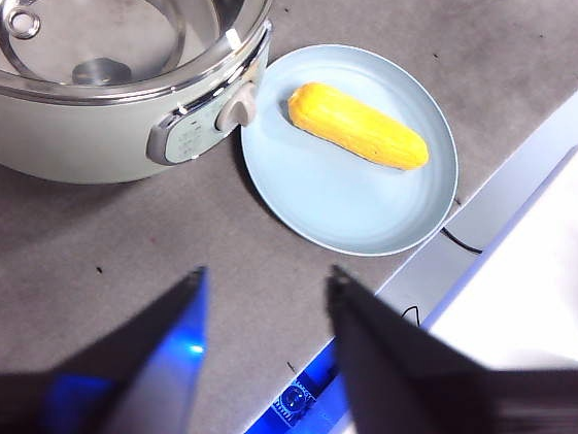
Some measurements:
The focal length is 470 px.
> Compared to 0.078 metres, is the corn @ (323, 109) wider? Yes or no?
no
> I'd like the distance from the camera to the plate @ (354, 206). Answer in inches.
16 inches
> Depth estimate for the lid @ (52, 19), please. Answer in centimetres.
37 centimetres
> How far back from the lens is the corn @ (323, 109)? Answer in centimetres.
39 centimetres
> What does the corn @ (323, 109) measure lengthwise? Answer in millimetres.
130 millimetres
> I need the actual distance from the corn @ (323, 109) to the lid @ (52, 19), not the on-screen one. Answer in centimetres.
23 centimetres
